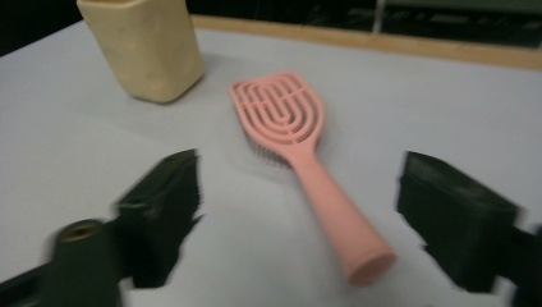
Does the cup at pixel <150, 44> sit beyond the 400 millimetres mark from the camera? No
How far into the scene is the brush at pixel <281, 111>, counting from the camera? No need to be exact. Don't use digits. Two hundred forty-six millimetres
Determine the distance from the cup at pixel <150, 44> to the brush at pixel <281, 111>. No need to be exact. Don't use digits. One hundred forty-eight millimetres
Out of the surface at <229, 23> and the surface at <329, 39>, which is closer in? The surface at <329, 39>
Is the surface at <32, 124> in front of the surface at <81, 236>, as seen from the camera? No
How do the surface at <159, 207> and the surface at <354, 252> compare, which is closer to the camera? The surface at <159, 207>
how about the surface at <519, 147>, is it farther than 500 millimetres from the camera No
